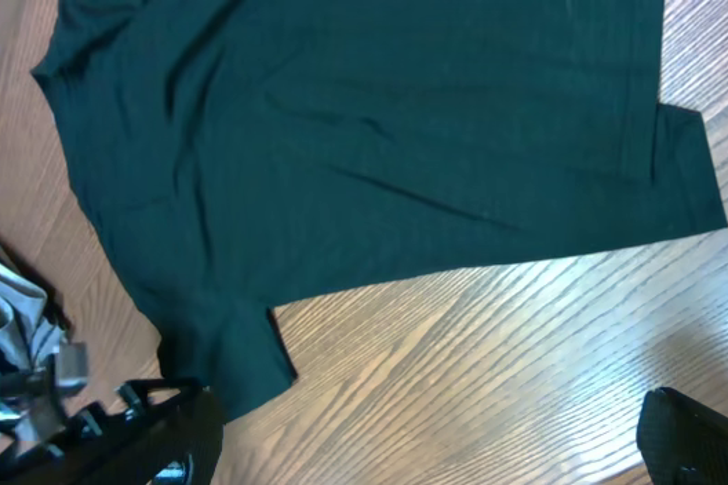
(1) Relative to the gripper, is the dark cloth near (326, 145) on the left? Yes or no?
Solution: yes
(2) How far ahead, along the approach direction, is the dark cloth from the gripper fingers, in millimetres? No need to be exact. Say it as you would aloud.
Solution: three hundred four millimetres
